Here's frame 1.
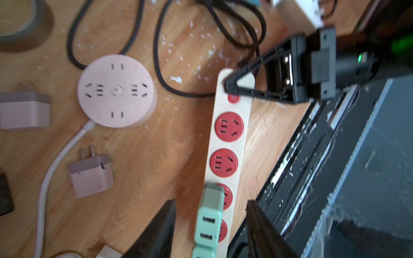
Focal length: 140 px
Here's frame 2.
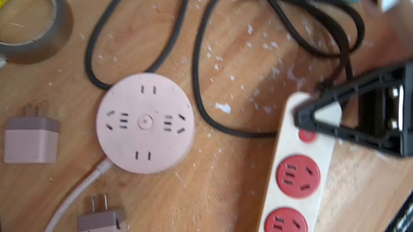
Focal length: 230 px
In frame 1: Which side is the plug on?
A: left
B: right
A

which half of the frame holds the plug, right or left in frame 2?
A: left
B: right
A

